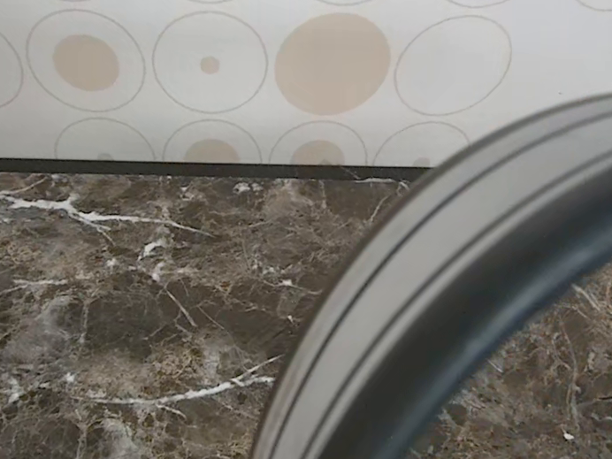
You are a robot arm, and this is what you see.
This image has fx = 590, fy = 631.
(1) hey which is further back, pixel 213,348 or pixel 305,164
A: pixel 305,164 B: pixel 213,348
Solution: A: pixel 305,164
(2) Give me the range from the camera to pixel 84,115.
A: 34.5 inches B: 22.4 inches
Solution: B: 22.4 inches
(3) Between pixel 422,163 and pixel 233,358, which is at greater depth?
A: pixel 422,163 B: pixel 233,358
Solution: A: pixel 422,163
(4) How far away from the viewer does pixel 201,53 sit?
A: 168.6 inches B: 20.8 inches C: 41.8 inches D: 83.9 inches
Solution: B: 20.8 inches
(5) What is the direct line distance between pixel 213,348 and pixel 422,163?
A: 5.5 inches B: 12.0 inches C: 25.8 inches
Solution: B: 12.0 inches
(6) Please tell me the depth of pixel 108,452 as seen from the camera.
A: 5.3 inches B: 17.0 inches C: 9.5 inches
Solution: B: 17.0 inches
